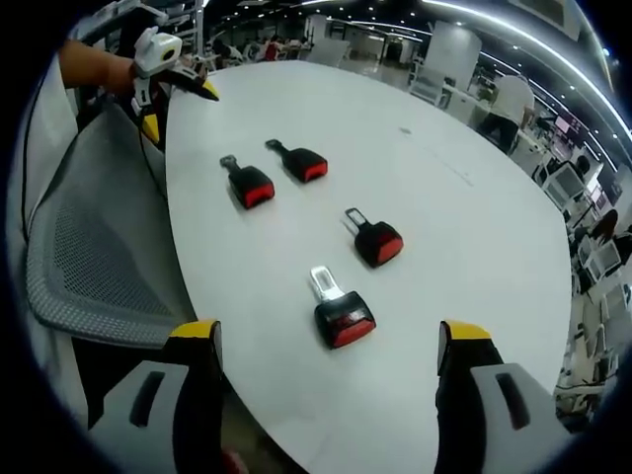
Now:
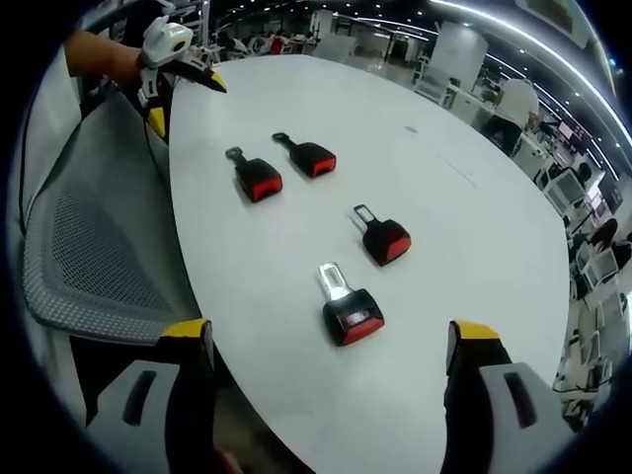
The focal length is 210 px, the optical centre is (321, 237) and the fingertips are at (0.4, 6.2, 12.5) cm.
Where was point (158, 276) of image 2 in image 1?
[156, 282]
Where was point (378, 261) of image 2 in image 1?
[370, 263]
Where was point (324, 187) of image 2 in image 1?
[316, 191]
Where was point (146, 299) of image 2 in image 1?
[144, 304]
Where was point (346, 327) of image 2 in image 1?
[337, 329]
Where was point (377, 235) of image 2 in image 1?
[368, 238]
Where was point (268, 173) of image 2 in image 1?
[260, 180]
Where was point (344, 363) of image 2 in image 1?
[337, 366]
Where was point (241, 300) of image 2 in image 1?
[235, 304]
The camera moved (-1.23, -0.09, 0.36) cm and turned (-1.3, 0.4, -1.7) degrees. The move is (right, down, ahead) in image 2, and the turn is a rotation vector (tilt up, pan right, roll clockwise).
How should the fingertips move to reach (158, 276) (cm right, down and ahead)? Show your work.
In image 1: (156, 282)
Lens distortion: too large to triangulate
Depth ≈ 19.5 cm
Right of the camera ≈ -19.9 cm
Down from the camera ≈ 4.7 cm
Offset = (right, down, depth) - fingertips = (-19.9, 4.7, 19.5) - (0.4, 6.2, 12.5) = (-20.3, -1.5, 7.0) cm
If I closed now, would that point be between the fingertips? no
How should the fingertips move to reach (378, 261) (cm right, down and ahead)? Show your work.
In image 1: (370, 263)
Lens distortion: too large to triangulate
Depth ≈ 25.4 cm
Right of the camera ≈ 7.1 cm
Down from the camera ≈ 3.0 cm
Offset = (right, down, depth) - fingertips = (7.1, 3.0, 25.4) - (0.4, 6.2, 12.5) = (6.7, -3.2, 12.9) cm
If I closed now, would that point be between the fingertips? no
